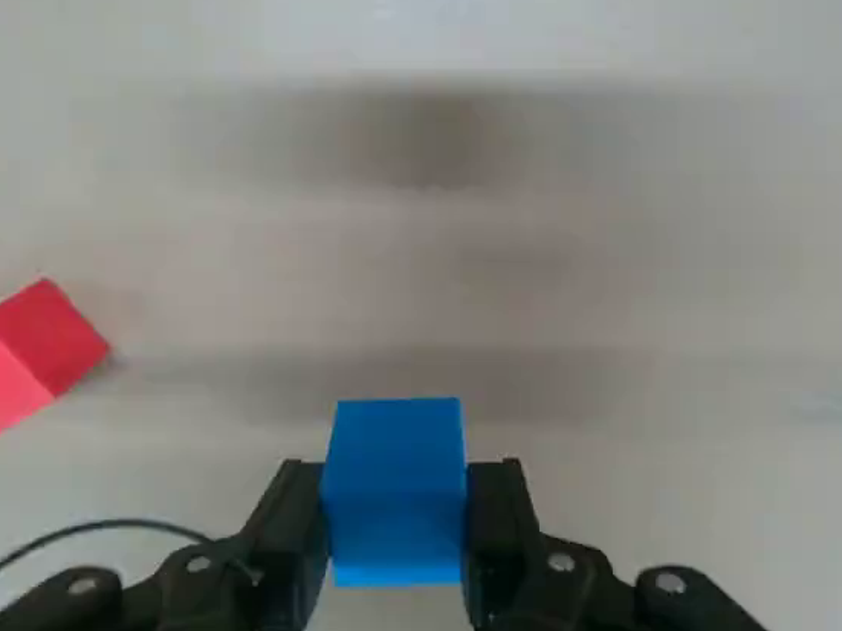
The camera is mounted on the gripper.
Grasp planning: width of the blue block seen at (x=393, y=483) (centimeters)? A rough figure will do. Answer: ~3 cm
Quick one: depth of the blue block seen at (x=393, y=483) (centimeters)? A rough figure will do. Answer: ~12 cm
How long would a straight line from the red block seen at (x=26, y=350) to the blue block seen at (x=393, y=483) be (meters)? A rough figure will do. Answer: ~0.15 m
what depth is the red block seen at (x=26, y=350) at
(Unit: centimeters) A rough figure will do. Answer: ~19 cm
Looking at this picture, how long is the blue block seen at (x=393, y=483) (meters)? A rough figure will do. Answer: ~0.04 m
